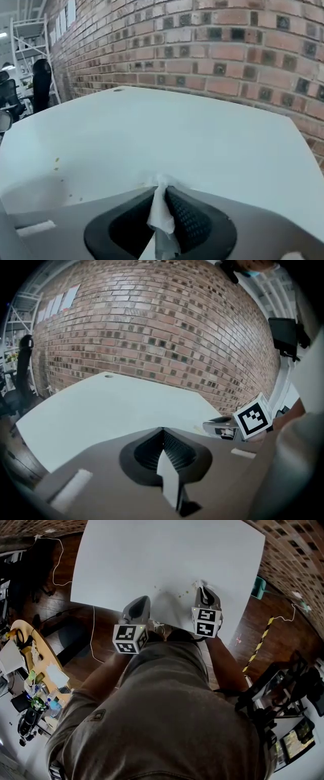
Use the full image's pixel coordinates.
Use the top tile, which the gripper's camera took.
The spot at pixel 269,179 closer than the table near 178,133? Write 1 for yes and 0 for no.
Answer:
1
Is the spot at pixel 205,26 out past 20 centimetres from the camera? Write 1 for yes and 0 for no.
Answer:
1
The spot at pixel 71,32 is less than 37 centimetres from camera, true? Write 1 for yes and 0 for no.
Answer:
0
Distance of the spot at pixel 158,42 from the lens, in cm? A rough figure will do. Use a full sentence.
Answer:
The range from the camera to the spot at pixel 158,42 is 45 centimetres.
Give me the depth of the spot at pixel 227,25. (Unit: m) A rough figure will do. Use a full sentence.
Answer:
The spot at pixel 227,25 sits 0.29 metres from the camera.
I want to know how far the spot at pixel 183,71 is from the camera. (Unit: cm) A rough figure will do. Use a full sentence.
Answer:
The camera sees the spot at pixel 183,71 at a depth of 45 centimetres.
